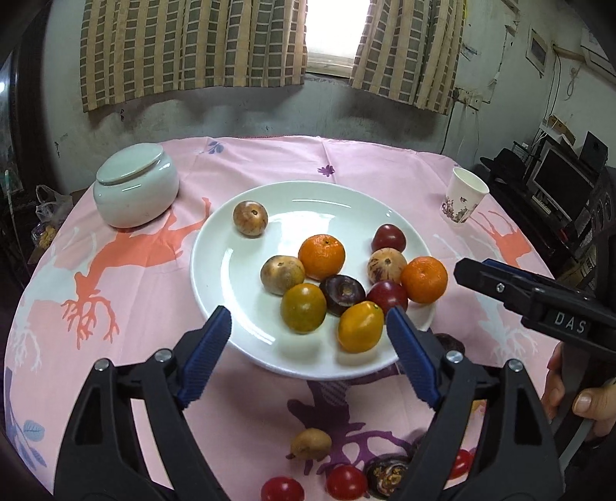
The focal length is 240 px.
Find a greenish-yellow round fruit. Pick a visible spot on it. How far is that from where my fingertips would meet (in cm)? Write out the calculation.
Where the fingertips would meet: at (307, 306), depth ≈ 13.1 cm
Greenish-yellow round fruit: at (302, 308), depth ≈ 17.9 cm
Forward = object depth − fingertip depth = 17.9 − 13.1 = 4.8 cm
Right of the fingertips ≈ -0.4 cm
Down from the fingertips ≈ 1.5 cm
Total distance = √(forward² + right² + down²) = √(4.8² + (-0.4)² + 1.5²) = 5.0 cm
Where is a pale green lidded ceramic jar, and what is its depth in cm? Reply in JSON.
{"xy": [137, 185], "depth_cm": 23.1}
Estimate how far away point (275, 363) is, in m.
0.151
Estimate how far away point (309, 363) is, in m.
0.166
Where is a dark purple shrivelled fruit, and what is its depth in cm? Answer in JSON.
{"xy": [342, 289], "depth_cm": 20.6}
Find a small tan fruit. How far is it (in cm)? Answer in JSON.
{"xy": [311, 444], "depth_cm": 11.8}
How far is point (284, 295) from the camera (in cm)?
18.8
